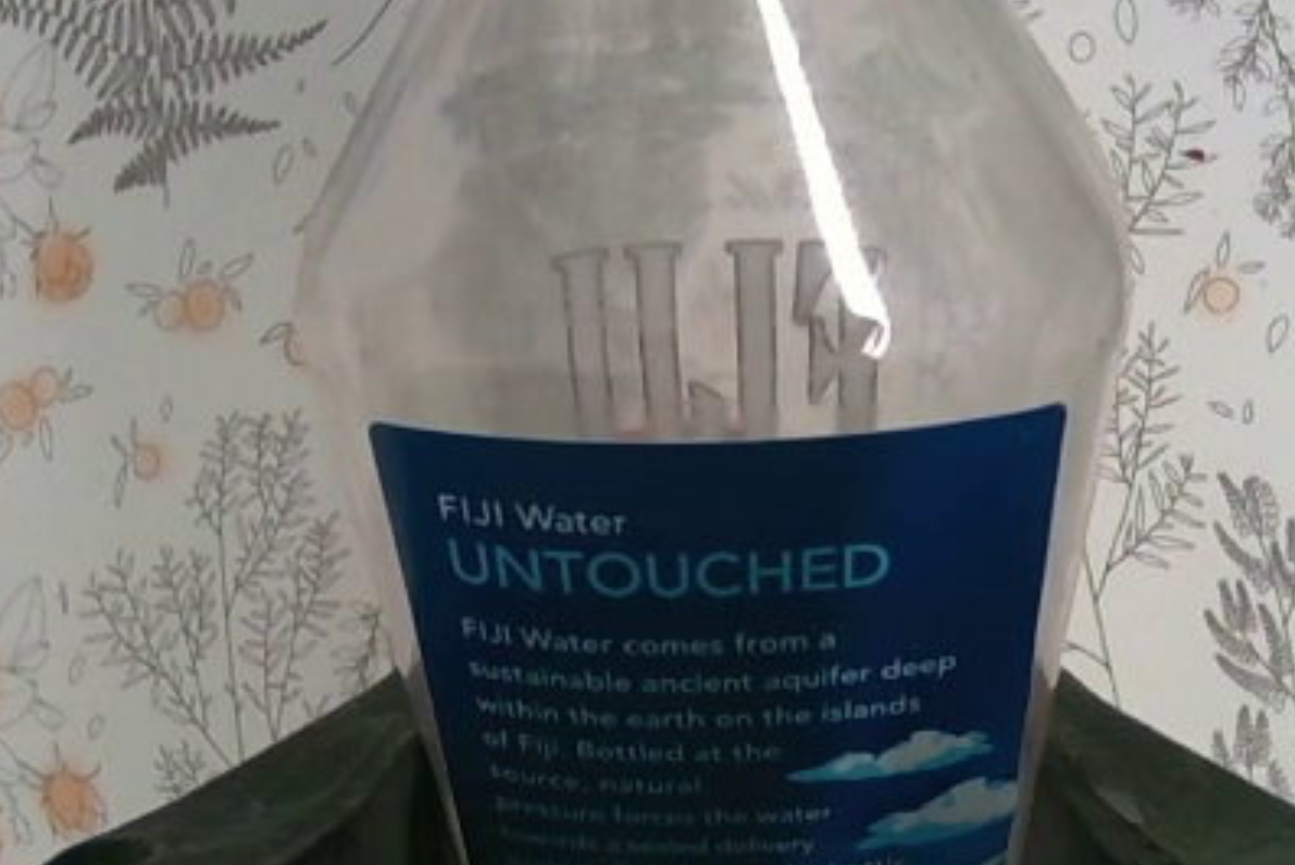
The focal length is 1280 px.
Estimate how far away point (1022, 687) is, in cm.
8.4
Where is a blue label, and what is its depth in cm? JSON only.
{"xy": [729, 667], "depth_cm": 7.8}
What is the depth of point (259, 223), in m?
0.323
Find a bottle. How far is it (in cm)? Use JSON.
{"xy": [716, 301], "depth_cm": 7.0}
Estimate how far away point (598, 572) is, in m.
0.075
